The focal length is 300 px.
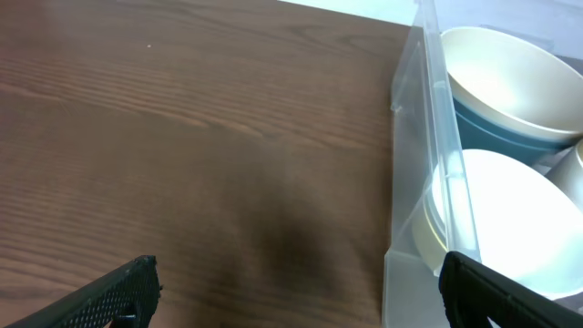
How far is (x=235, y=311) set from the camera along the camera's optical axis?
0.217m

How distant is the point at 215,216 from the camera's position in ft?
0.857

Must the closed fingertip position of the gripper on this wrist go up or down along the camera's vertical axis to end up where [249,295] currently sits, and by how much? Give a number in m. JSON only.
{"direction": "down", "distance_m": 0.066}

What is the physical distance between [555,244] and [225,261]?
0.256m

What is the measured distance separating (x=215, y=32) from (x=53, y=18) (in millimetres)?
223

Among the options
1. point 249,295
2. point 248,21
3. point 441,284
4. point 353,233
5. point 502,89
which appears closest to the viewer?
point 441,284

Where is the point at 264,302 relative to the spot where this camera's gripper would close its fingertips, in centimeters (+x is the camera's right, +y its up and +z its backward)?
(-2.1, -7.1, -12.8)

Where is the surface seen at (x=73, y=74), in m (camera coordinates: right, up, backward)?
(-0.263, 0.107, -0.349)

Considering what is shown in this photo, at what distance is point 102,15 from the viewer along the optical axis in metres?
0.436

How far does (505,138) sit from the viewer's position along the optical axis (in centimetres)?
26.3

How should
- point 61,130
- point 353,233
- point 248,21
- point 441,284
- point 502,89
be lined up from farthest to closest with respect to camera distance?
point 248,21
point 502,89
point 61,130
point 353,233
point 441,284

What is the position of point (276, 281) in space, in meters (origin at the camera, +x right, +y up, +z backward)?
(-0.013, -0.093, -0.234)

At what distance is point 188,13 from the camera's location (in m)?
0.474

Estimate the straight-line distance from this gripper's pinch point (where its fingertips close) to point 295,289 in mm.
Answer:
152

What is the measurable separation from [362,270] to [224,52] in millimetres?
339

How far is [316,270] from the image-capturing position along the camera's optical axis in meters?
0.244

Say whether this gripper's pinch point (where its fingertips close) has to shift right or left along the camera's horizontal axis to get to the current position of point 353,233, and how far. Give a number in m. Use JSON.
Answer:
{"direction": "right", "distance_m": 0.056}

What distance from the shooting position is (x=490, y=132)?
266mm

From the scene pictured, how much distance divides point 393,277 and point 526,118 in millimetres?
260

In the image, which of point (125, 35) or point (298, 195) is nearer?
point (298, 195)

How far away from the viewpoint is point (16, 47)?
0.364 m

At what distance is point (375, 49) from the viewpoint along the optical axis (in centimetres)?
48.5

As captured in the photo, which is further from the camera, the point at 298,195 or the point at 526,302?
the point at 298,195

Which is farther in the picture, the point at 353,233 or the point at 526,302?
the point at 353,233

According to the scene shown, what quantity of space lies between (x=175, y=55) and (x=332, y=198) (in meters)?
0.290

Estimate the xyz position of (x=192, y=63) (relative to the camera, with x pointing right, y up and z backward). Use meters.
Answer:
(-0.135, 0.135, -0.394)

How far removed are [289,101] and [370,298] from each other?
0.240 metres
